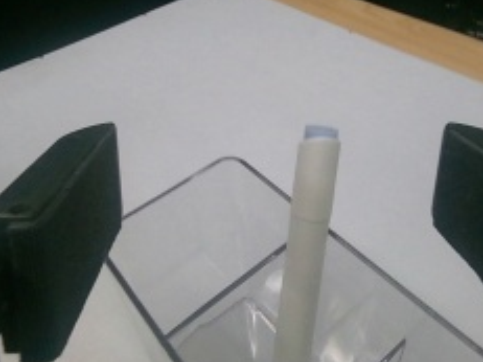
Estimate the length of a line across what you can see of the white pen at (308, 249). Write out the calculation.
Actual size: about 1.2 cm
Endpoints: (287, 247), (324, 252)
Size in pixels = sqrt((324 - 287)^2 + (252 - 247)^2) = 37 px
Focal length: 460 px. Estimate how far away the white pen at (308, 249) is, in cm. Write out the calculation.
Distance from the camera = focal length * actual size / size in pixels = 460 * 1.2 / 37 = 14.9 cm
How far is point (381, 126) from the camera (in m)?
0.344
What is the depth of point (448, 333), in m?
0.121
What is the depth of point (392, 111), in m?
0.356
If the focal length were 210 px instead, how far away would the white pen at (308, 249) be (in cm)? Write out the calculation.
Distance from the camera = focal length * actual size / size in pixels = 210 * 1.2 / 37 = 6.8 cm
